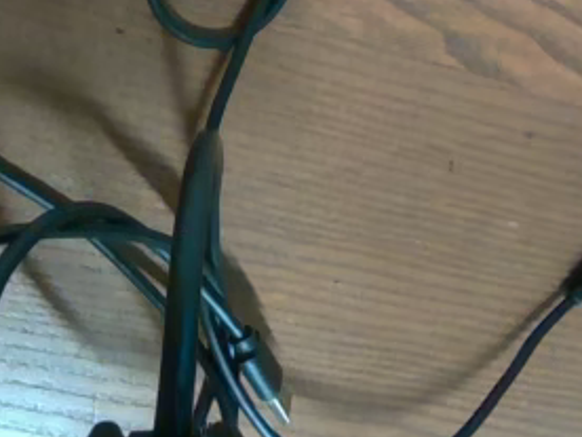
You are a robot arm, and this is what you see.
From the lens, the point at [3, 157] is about twenty centimetres away.
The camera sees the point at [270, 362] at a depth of twenty-five centimetres.
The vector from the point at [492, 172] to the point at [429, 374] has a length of eight centimetres.
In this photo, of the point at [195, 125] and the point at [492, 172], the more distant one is the point at [492, 172].
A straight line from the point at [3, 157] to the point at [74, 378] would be eight centimetres long.
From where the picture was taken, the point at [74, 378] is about twenty-two centimetres away.
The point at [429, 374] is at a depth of twenty-eight centimetres.
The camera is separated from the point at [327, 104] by twenty-five centimetres.
